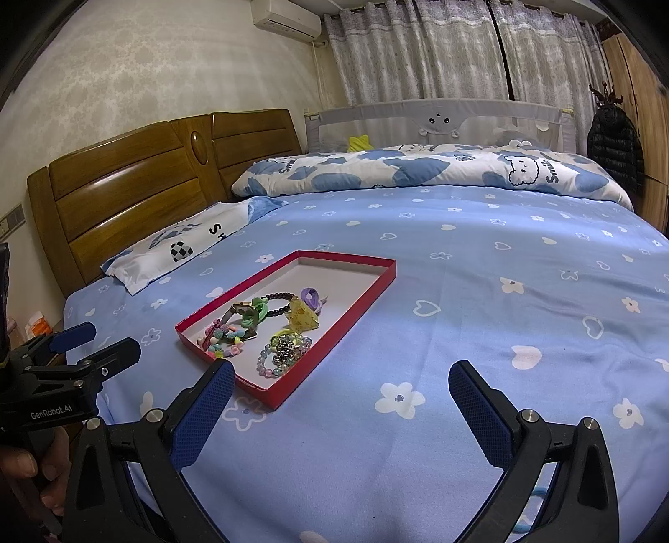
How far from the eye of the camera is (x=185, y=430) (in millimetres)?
62

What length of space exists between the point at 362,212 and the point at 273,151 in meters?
1.13

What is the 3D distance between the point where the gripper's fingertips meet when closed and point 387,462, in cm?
10.6

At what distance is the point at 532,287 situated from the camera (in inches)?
12.12

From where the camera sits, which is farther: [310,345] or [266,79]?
[266,79]

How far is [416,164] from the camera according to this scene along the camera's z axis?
0.96m

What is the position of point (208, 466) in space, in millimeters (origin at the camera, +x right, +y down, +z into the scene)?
(-115, 158, 160)

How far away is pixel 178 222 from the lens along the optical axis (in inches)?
38.45

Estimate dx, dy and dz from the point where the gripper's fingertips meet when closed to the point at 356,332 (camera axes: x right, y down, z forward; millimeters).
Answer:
(18, 20, 175)

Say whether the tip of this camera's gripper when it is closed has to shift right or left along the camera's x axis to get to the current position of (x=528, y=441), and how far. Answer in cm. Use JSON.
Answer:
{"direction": "right", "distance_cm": 5.3}

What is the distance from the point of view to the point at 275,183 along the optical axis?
3.877 feet

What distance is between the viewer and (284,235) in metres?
0.69

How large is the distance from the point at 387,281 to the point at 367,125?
62.54 inches

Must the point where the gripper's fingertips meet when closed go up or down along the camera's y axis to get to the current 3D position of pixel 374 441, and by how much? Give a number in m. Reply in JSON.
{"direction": "down", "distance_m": 0.088}

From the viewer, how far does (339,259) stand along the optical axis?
18.18 inches

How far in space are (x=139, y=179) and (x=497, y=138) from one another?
6.483ft

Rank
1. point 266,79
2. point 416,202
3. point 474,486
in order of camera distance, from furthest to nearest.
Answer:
point 266,79
point 416,202
point 474,486

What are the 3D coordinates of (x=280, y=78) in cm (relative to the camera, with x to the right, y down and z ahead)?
(-47.1, -164.1, 150.5)

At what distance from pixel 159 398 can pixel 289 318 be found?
0.20 m

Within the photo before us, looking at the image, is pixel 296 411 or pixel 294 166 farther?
pixel 294 166

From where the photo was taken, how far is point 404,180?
96.4 cm

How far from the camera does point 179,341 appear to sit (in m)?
0.33

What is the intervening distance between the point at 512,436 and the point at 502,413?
0.01m

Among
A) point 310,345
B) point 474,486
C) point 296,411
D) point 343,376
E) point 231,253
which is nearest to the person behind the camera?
point 474,486

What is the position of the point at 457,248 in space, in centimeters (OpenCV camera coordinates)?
(22.5, -7.1, 45.4)

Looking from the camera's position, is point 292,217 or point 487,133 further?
point 487,133

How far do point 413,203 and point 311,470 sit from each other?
2.507ft
